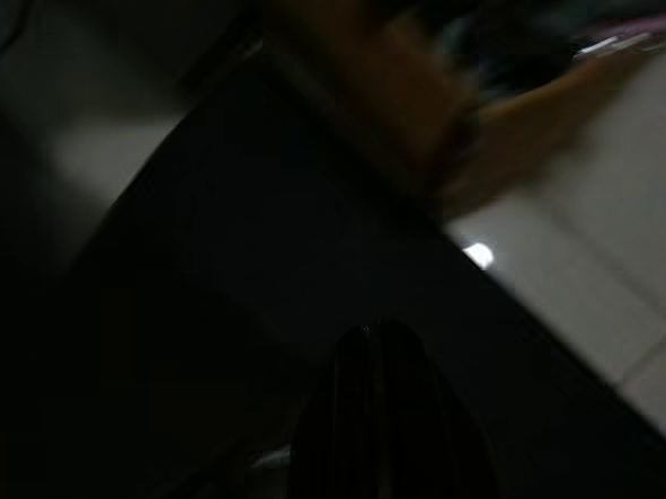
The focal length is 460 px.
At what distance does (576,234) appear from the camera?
622 mm

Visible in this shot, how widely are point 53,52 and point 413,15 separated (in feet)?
2.557

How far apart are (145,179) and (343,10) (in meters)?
0.522

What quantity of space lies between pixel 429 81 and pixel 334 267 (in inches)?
13.22

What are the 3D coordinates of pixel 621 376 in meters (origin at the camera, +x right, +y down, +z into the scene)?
(0.375, 0.166, 0.590)

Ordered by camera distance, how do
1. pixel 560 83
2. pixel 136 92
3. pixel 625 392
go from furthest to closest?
pixel 136 92
pixel 625 392
pixel 560 83

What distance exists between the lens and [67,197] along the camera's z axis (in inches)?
31.99

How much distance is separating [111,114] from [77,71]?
0.115 metres

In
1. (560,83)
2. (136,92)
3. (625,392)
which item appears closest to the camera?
(560,83)

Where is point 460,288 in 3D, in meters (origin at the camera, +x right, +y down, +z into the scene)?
(0.175, 0.054, 0.629)

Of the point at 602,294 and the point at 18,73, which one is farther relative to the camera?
the point at 18,73

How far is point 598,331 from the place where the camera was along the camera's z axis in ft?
1.973

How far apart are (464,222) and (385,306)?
6.41 inches

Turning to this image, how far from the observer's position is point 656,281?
601mm

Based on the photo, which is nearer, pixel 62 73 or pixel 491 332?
pixel 491 332

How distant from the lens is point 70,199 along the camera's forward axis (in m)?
0.810

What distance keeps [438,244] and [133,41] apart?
57.3cm

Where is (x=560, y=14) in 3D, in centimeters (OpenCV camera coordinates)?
(18.8, -19.5, 37.4)

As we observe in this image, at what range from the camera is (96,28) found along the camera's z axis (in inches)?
32.62

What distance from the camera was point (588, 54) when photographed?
36.6 cm

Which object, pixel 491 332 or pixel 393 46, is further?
pixel 491 332

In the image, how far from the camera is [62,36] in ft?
2.784

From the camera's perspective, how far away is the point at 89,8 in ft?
2.713
